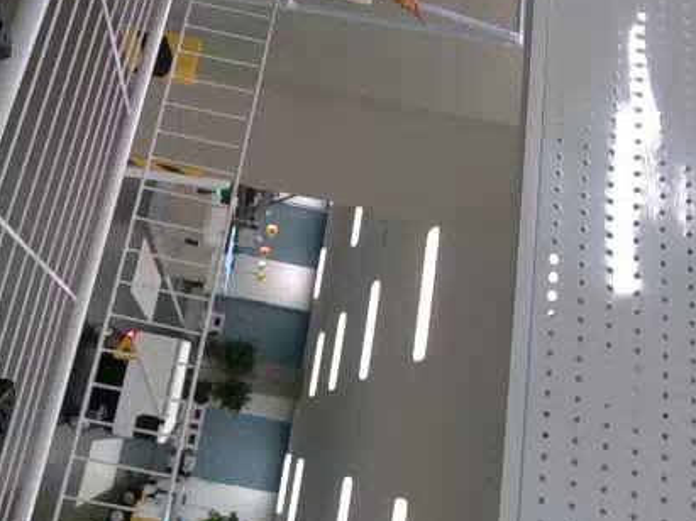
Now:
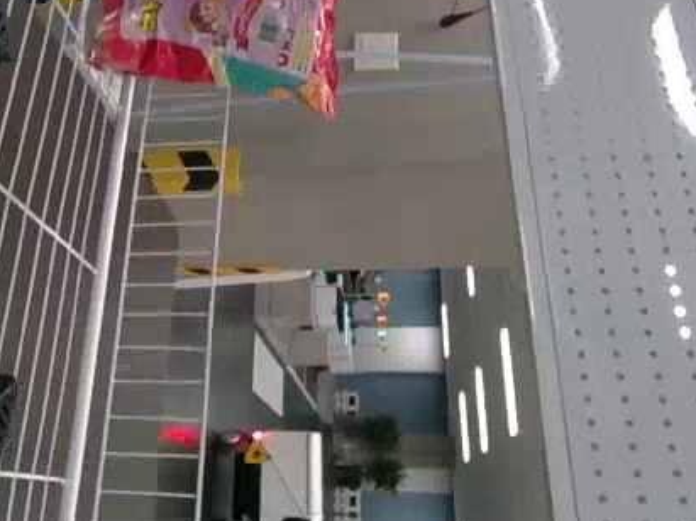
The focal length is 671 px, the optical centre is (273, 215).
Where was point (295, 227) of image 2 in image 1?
[232, 136]
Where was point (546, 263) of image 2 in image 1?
[542, 195]
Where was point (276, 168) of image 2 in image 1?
[234, 73]
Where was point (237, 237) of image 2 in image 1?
[171, 133]
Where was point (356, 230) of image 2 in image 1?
[289, 153]
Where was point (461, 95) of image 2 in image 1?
[423, 47]
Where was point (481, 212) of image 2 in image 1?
[410, 162]
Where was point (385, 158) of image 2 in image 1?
[340, 88]
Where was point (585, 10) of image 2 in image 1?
out of view
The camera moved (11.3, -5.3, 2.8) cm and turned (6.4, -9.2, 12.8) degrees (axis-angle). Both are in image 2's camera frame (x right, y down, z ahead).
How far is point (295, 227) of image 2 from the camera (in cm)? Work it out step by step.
Same point in image 1: (232, 136)
Lens distortion: small
Without the rotation = (232, 136) rotated by (-6.4, 9.2, -12.8) degrees = (331, 210)
Shift in x = 331 - 295 = 36 px
Pixels from centre = 331 - 273 = 58 px
Depth = (focal length * move right - pixels from centre * move ahead) / shift = (671 * 11.3 - 58 * 2.8) / 36 = (7582.3 - 162.4) / 36 = 7419.9 / 36 = 206.1 cm
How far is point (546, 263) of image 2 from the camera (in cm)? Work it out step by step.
Same point in image 1: (542, 195)
Lens distortion: small
Without the rotation = (542, 195) rotated by (-6.4, 9.2, -12.8) degrees = (671, 194)
Shift in x = 671 - 546 = 125 px
Pixels from centre = 671 - 273 = 398 px
Depth = (focal length * move right - pixels from centre * move ahead) / shift = (671 * 11.3 - 398 * 2.8) / 125 = (7582.3 - 1114.4) / 125 = 6467.9 / 125 = 51.7 cm
